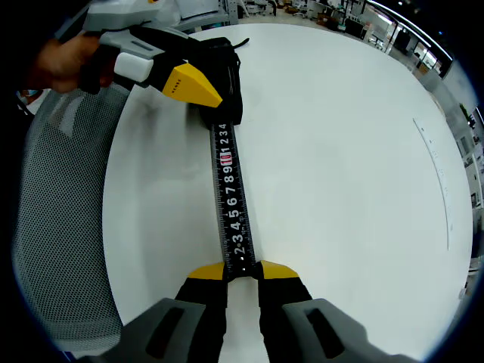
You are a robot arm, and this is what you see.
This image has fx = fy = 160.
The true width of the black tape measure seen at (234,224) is 0.9in.
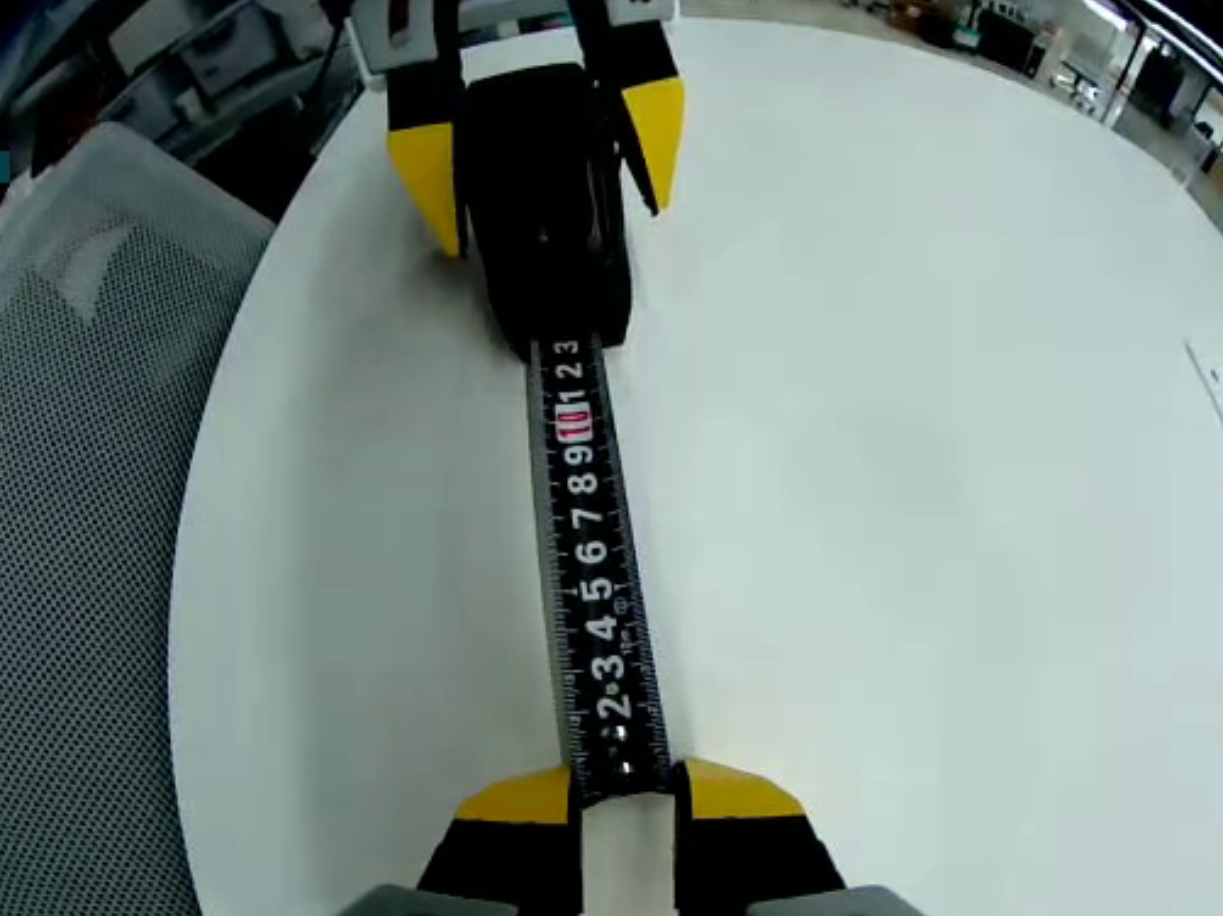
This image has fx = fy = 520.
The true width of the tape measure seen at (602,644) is 0.9in.
